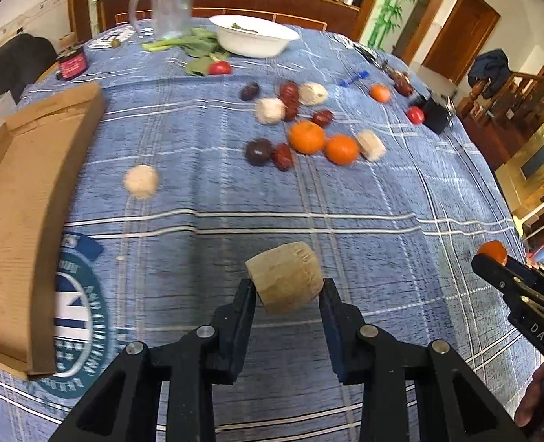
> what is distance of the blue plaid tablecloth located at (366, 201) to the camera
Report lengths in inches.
It's roughly 8.6 in from the lens.
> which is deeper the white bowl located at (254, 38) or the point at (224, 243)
Looks like the white bowl located at (254, 38).
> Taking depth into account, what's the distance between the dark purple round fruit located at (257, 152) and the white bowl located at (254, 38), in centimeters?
Estimated: 22.6 cm.
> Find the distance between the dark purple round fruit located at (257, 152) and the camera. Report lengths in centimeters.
It's roughly 20.7 cm from the lens.
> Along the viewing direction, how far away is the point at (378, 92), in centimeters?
The depth is 32.2 cm.
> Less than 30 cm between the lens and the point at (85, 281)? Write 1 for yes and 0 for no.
1
